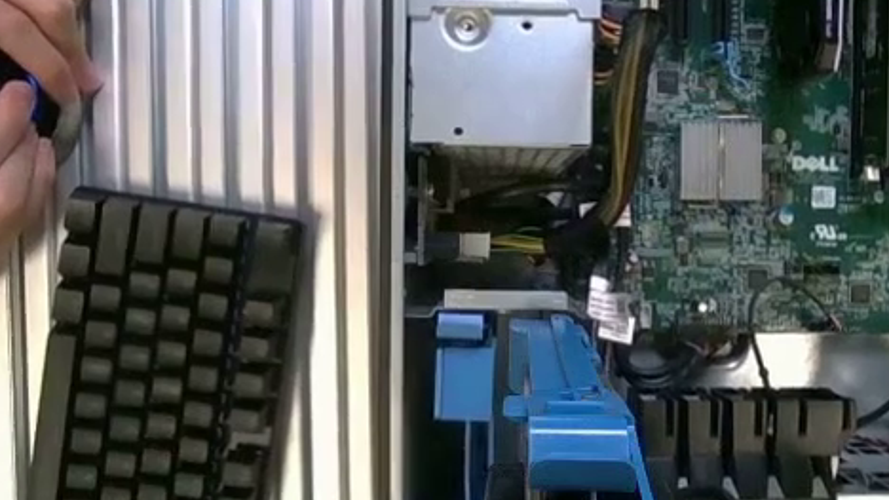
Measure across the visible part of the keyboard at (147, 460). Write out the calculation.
Real size ≈ 12.3 cm
Edge pixels: (34, 444), (265, 478)
Apparent size = √((265 − 34)² + (478 − 444)²) = 233 px
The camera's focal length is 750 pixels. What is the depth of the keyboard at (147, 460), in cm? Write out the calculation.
Distance = focal length × real size ÷ apparent size = 750 × 12.3 ÷ 233 = 39.6 cm
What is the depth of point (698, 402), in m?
0.340
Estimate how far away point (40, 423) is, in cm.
39.2
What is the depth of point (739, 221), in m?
0.411
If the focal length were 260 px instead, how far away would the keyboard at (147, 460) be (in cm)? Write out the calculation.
Distance = focal length × real size ÷ apparent size = 260 × 12.3 ÷ 233 = 13.7 cm
